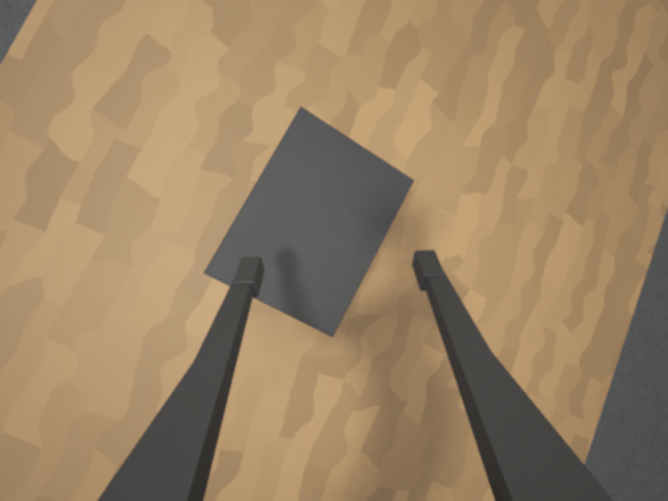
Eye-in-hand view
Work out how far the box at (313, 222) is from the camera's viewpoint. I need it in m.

around 0.18 m

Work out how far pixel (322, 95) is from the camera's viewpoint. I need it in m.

around 0.24 m

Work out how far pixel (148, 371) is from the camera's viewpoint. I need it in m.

around 0.21 m

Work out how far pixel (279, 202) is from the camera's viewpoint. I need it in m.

around 0.18 m

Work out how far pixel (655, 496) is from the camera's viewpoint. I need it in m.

around 1.16 m

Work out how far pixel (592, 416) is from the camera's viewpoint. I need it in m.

around 0.30 m

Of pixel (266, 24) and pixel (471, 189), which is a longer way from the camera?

pixel (471, 189)

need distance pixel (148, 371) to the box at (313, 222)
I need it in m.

around 0.16 m

